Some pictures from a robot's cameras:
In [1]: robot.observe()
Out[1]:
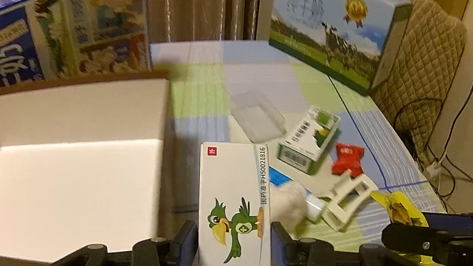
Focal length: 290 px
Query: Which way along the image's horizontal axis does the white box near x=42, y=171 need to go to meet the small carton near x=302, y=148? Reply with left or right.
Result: right
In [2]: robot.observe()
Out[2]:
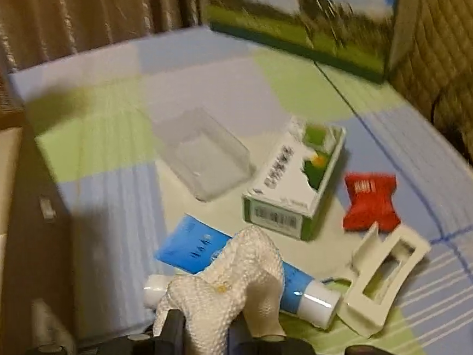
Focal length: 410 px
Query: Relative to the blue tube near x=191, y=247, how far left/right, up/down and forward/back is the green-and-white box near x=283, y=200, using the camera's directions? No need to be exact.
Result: 7 cm to the right, 3 cm up, 1 cm back
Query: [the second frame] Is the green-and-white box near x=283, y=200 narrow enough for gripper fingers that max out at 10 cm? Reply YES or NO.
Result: YES
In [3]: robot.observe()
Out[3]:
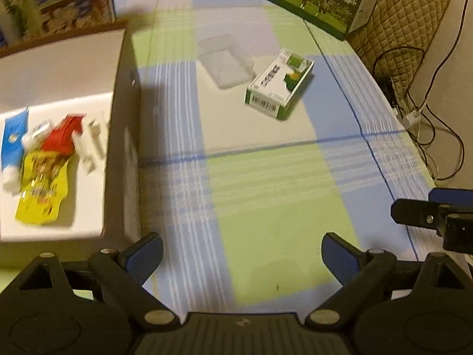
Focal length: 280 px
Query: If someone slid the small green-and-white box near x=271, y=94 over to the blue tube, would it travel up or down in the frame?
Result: down
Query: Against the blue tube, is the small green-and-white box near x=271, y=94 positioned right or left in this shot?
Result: right
